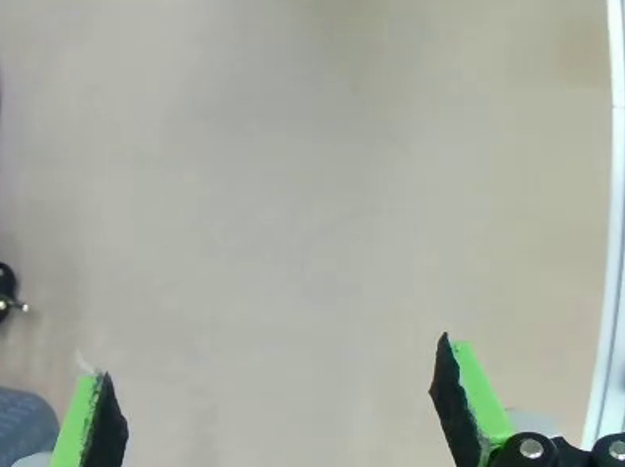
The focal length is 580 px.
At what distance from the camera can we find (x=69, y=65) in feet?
0.95

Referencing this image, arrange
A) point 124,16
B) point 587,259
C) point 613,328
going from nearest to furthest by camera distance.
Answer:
point 124,16, point 587,259, point 613,328

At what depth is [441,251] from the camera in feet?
1.01

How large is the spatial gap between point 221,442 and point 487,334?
0.16 metres

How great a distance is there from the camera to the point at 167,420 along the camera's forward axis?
0.30 meters

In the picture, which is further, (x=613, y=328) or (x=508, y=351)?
(x=613, y=328)

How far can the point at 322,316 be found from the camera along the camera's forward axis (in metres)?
0.30

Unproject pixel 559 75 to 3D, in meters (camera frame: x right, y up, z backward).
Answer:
(0.145, 0.092, -0.308)

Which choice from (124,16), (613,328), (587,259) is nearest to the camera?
(124,16)

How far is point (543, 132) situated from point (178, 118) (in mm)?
203

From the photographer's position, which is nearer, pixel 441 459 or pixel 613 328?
pixel 441 459

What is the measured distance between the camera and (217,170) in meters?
0.30

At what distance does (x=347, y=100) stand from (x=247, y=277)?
0.352 feet

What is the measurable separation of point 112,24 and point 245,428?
0.23m

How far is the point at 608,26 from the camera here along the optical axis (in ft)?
1.01

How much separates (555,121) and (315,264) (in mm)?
160

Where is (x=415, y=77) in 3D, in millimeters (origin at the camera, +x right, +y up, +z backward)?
(57, 85, -303)

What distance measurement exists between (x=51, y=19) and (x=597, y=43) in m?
0.32

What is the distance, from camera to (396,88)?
30.2 centimetres

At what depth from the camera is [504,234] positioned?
1.012 feet

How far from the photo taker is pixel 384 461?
0.31 meters

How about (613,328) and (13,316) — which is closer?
(13,316)

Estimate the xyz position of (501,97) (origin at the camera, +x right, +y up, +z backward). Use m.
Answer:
(0.106, 0.076, -0.306)
